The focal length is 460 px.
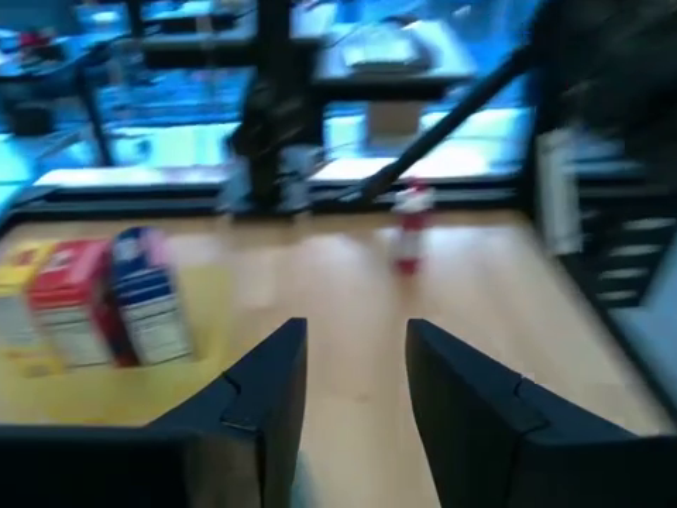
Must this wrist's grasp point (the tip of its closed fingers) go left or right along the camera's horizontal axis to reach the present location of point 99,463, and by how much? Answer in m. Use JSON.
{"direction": "left", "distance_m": 0.022}

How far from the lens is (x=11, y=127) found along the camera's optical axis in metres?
2.902

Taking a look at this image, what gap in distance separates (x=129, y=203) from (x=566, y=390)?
596mm

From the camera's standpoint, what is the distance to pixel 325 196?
2.107ft

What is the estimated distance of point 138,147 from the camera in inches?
98.34

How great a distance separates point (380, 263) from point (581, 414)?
1.611 ft

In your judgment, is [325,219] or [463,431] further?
[325,219]

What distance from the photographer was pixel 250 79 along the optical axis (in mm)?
538

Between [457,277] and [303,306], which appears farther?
[457,277]

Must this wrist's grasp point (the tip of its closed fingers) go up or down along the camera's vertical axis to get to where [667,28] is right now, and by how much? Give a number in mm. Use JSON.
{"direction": "up", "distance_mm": 157}

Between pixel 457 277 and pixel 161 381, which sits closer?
pixel 161 381

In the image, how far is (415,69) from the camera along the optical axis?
1034 millimetres

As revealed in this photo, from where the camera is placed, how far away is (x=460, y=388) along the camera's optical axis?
0.075 metres

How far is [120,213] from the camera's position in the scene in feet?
2.088

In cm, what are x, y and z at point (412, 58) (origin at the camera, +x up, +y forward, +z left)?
(45.8, 108.1, -17.2)

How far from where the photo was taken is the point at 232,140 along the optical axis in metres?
0.576

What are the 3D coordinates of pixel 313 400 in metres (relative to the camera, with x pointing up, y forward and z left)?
(-0.126, 0.392, 0.022)

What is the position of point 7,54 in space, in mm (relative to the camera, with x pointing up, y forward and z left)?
(784, 1709, 1297)

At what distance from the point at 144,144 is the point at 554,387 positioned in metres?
2.568

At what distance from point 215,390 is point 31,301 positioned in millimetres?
328

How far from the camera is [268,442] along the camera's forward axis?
6.2 cm

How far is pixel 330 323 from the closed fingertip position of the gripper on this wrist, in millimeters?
363

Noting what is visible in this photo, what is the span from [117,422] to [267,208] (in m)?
0.336

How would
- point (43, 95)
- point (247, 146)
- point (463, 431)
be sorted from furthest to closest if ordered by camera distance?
1. point (43, 95)
2. point (247, 146)
3. point (463, 431)

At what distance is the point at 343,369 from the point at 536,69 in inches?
16.87

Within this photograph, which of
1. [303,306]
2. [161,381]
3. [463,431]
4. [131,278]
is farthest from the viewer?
[303,306]

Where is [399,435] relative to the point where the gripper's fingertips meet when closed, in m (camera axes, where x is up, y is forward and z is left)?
(-0.124, 0.255, -0.045)
